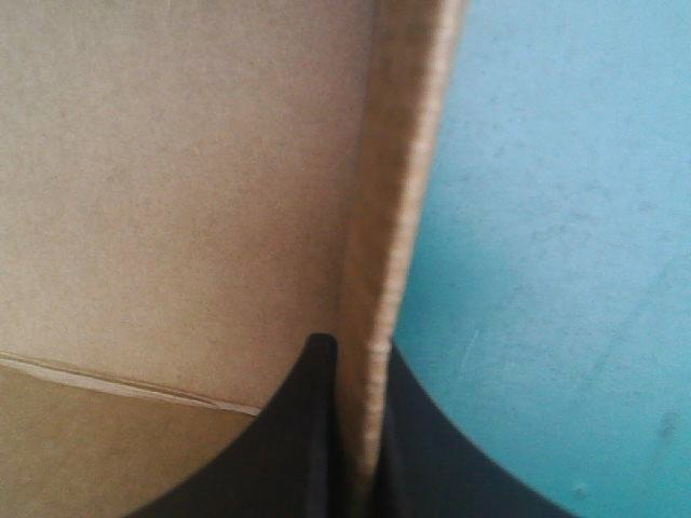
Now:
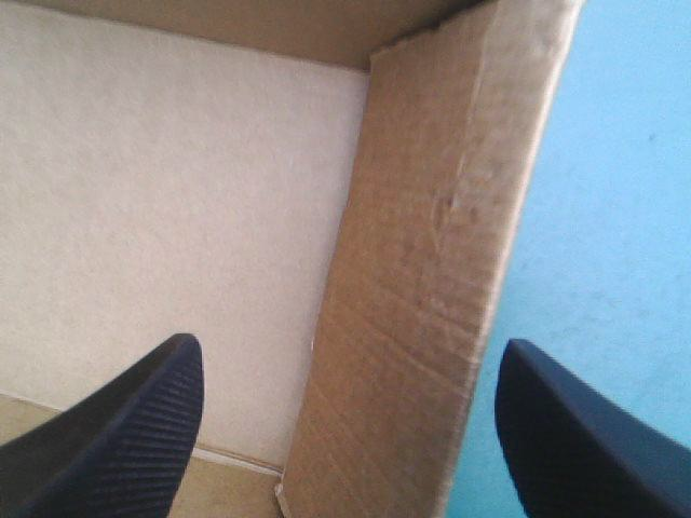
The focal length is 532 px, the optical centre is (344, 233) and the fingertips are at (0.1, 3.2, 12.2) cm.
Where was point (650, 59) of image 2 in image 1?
out of view
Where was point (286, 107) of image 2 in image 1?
out of view
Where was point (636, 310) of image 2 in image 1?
[638, 203]
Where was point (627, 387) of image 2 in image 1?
[624, 297]
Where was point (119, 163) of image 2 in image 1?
out of view
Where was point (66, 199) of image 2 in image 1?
out of view
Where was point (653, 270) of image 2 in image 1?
[663, 151]
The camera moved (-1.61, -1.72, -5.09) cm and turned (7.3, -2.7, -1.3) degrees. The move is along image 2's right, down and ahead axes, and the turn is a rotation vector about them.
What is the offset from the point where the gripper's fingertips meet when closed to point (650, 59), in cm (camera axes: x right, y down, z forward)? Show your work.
Match in image 1: out of view, so can't triangulate
Depth by eye: about 21.8 cm
Right of the camera = (x - centre x) * depth / focal length = (650 - 344) * 21.8 / 532 = 12.5 cm
Down from the camera = (y - centre y) * depth / focal length = (59 - 233) * 21.8 / 532 = -7.1 cm
Offset = (right, down, depth) - fingertips = (12.5, -7.1, 21.8) - (0.1, 3.2, 12.2) = (12.4, -10.3, 9.6) cm
Would the fingertips close on that exact spot? no
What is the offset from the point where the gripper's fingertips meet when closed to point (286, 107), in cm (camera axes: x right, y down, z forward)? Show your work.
Match in image 1: out of view, so can't triangulate
Depth by eye: about 23.3 cm
Right of the camera = (x - centre x) * depth / focal length = (286 - 344) * 23.3 / 532 = -2.5 cm
Down from the camera = (y - centre y) * depth / focal length = (107 - 233) * 23.3 / 532 = -5.5 cm
Offset = (right, down, depth) - fingertips = (-2.5, -5.5, 23.3) - (0.1, 3.2, 12.2) = (-2.6, -8.7, 11.1) cm
Would the fingertips close on that exact spot? no
